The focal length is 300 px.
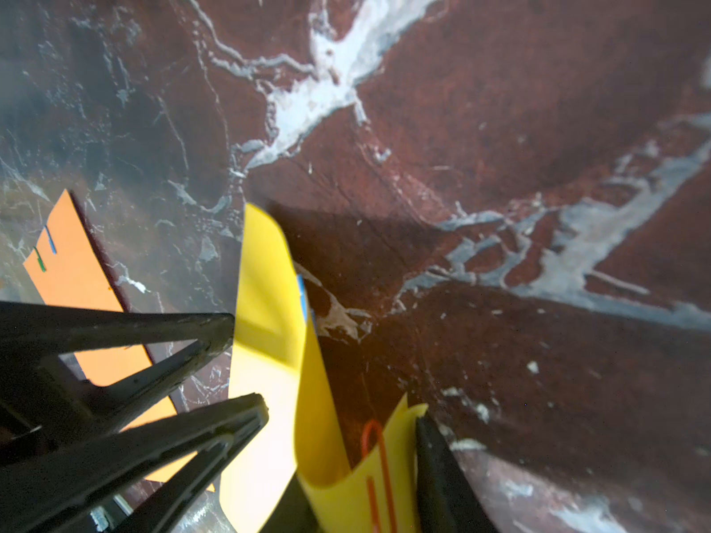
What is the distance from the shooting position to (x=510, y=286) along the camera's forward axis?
74 mm

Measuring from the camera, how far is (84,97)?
16.1cm

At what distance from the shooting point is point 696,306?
56 millimetres

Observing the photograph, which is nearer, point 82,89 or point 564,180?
point 564,180

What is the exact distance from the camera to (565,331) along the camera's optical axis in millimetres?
70

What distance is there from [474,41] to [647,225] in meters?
0.051

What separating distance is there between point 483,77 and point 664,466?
0.094 m

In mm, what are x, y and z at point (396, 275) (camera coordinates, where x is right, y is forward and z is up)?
(13, 91, -2)

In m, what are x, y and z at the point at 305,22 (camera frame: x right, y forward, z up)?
(-0.014, 0.084, 0.064)

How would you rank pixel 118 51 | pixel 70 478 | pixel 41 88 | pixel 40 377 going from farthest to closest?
1. pixel 41 88
2. pixel 118 51
3. pixel 40 377
4. pixel 70 478

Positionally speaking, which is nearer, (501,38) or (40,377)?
(501,38)

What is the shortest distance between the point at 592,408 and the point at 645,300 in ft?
0.094

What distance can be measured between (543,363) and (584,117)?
0.055 m

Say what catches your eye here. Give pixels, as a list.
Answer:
- red paperclip (377,456)

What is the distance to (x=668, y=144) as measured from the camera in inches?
2.04

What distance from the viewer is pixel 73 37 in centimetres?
15.0

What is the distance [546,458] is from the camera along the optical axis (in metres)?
0.081

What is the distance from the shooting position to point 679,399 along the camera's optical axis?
0.061 m
